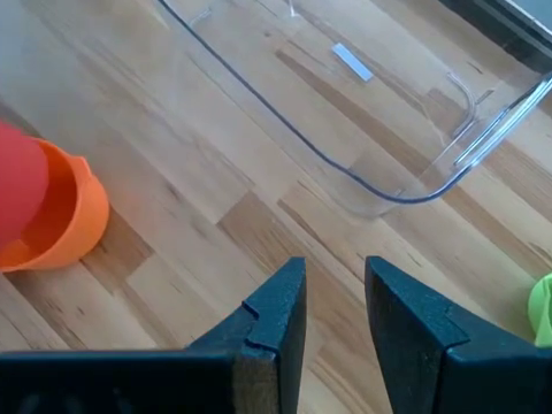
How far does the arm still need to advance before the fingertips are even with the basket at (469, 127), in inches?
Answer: Along the tool axis, the basket at (469, 127) sits beyond the tool tip by 8 inches.
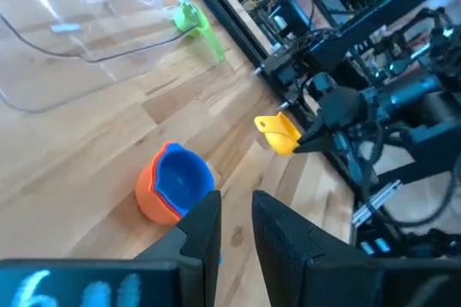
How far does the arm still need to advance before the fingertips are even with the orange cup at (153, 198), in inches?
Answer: Along the tool axis, the orange cup at (153, 198) sits beyond the tool tip by 6 inches.
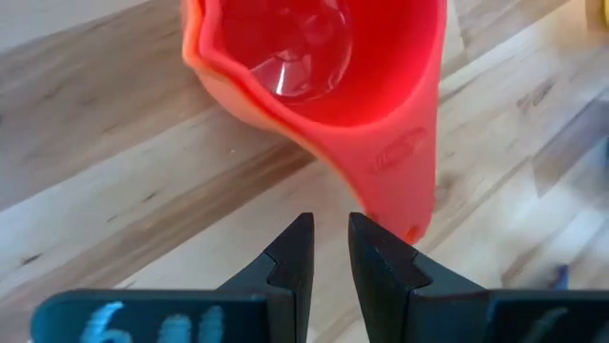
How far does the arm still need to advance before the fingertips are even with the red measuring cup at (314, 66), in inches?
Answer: Along the tool axis, the red measuring cup at (314, 66) sits beyond the tool tip by 2 inches.
